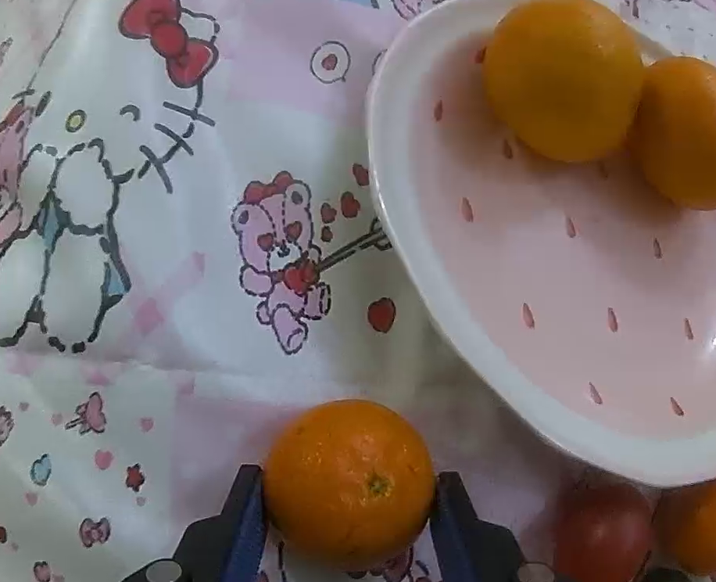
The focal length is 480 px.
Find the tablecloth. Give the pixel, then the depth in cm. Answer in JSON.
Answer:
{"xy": [109, 407], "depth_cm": 11.4}

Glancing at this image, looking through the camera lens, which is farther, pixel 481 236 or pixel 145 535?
pixel 481 236

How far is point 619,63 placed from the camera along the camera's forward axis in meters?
0.130

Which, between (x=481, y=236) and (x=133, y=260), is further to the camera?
(x=481, y=236)

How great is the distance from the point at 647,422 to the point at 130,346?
0.157 meters

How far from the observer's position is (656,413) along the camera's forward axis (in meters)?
0.136

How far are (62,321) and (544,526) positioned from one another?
0.514 feet

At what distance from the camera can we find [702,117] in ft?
0.438

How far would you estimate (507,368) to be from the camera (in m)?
0.119

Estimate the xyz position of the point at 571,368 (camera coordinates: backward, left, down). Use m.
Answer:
(-0.141, -0.068, 0.023)

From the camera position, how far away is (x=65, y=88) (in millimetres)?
127

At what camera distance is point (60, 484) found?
0.343 feet

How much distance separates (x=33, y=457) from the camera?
0.104 metres

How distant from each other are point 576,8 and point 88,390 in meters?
0.190

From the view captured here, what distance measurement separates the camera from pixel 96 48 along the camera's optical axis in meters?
0.131

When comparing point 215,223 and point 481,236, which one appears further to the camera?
point 481,236

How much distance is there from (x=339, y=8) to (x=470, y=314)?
0.131 m

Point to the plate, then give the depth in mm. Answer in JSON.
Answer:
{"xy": [408, 235], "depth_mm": 124}

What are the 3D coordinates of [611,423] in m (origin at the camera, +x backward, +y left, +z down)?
(-0.127, -0.077, 0.037)
